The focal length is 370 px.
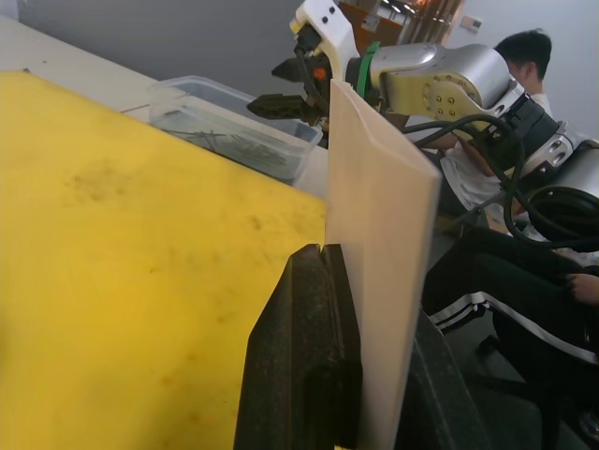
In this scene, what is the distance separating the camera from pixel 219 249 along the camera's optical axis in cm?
27.9

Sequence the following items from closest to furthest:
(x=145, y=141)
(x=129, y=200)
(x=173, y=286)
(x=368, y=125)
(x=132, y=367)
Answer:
(x=368, y=125) < (x=132, y=367) < (x=173, y=286) < (x=129, y=200) < (x=145, y=141)

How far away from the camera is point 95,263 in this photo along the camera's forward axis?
228 mm

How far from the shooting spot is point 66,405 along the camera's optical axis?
15.8cm

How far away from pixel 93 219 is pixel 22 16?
0.729 meters

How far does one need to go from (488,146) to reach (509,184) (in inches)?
1.47

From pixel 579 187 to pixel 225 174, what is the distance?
314 millimetres

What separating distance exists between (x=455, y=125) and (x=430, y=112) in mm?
28

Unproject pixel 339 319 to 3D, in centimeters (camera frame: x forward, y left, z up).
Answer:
(6.2, -0.7, -1.5)

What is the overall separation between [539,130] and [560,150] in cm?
2.3

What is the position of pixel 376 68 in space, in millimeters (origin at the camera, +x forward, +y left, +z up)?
(337, -72, 146)

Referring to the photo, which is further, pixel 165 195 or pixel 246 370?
pixel 165 195

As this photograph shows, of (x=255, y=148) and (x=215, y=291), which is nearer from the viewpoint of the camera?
(x=215, y=291)

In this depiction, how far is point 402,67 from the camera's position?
0.322 metres

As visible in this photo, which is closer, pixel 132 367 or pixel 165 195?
pixel 132 367

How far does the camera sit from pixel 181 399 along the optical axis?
6.94 inches

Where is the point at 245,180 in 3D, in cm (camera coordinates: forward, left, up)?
(39.1, 5.6, 5.0)

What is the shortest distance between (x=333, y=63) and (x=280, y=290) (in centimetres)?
32.4

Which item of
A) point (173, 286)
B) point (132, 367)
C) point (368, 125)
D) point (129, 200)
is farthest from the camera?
point (129, 200)

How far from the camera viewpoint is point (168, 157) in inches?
14.91

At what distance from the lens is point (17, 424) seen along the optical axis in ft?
0.483

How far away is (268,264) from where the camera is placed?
11.15 inches

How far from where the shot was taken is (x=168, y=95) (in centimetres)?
42.8
